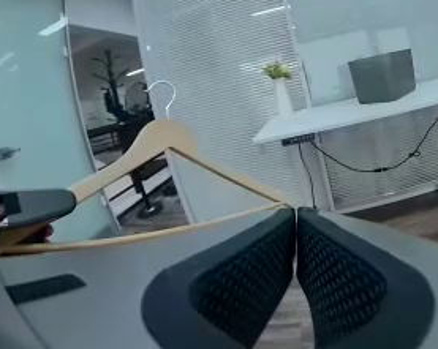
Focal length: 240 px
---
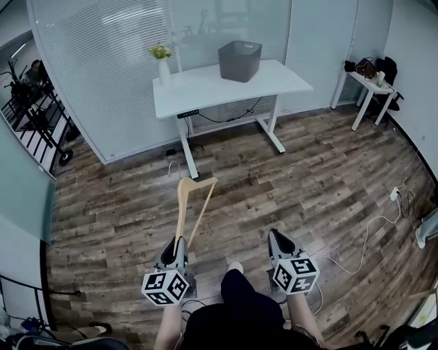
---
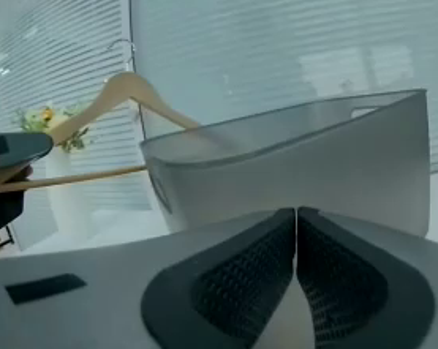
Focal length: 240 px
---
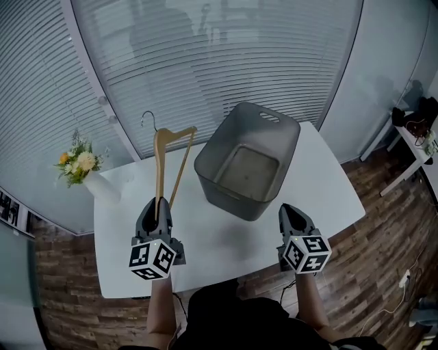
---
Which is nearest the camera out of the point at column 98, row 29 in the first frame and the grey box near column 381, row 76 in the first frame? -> grey box near column 381, row 76 in the first frame
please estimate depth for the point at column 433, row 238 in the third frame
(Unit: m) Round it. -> 0.3
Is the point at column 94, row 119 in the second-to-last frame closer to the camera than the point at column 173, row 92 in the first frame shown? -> yep
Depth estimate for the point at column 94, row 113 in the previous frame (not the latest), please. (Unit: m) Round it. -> 0.4
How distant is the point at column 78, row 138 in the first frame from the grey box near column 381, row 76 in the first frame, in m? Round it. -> 2.5
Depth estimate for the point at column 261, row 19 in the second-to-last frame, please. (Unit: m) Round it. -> 0.5
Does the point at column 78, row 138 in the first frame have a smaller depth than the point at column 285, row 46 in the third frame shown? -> nope
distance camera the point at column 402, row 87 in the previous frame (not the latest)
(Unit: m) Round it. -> 0.4
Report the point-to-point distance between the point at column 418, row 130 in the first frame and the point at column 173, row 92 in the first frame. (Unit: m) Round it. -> 1.7
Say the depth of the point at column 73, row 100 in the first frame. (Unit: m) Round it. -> 2.2
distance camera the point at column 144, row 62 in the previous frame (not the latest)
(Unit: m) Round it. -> 0.6
